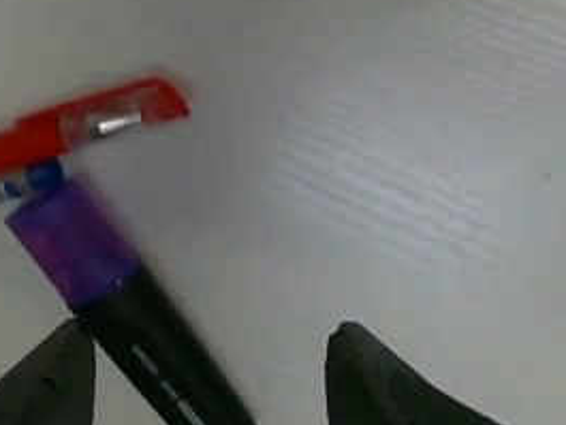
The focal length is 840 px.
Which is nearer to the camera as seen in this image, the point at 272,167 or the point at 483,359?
the point at 272,167

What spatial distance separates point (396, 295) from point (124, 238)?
82 mm

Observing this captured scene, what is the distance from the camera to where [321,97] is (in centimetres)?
22.4

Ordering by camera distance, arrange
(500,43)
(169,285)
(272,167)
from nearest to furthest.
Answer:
1. (500,43)
2. (272,167)
3. (169,285)

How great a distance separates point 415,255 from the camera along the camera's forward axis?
0.243 meters

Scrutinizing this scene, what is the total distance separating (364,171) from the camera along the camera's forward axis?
23.2cm

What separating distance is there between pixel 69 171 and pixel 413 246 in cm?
10.1

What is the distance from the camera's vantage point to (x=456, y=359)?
0.849 ft

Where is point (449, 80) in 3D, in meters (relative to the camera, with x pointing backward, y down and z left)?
(-0.219, -0.034, -0.042)

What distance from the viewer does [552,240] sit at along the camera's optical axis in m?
0.237

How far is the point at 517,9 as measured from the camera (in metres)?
0.209

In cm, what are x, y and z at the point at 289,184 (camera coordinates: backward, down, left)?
(-23.6, -0.8, -0.2)

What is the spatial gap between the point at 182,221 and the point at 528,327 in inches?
4.17

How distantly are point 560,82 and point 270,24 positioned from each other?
0.075 metres

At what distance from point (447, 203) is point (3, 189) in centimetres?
12.5

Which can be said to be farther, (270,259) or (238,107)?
(270,259)

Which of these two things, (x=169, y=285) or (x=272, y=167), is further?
(x=169, y=285)

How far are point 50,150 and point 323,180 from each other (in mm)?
76

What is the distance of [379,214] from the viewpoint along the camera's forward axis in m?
0.238

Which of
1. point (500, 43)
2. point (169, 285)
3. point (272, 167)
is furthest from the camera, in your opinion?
point (169, 285)

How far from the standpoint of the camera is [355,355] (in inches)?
4.93

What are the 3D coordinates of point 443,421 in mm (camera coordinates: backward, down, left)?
(-98, 24, -18)

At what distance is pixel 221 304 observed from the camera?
0.257 m
